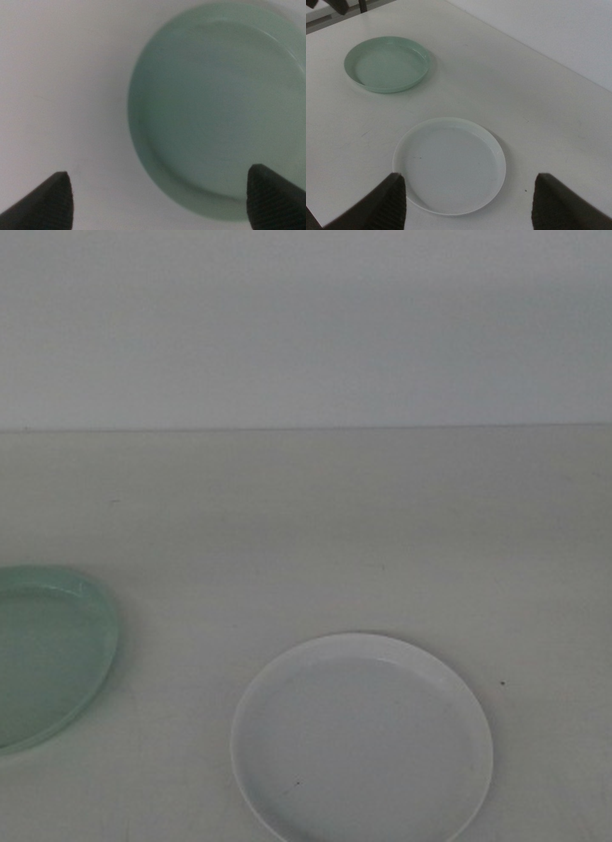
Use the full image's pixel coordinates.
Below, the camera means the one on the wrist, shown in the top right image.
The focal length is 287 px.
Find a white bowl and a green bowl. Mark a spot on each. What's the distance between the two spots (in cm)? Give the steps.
White bowl: pixel (450, 164), depth ≈ 48.3 cm
Green bowl: pixel (386, 64), depth ≈ 65.4 cm
Offset in the image plane ≈ 24.7 cm
Depth offset = 65.4 - 48.3 = 17.1 cm
Straight-line distance = √(offset in the image plane² + depth offset²) = √(24.7² + 17.1²) = 30.0 cm
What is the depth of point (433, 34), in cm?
74.5
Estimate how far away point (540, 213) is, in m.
0.109
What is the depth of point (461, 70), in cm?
65.1
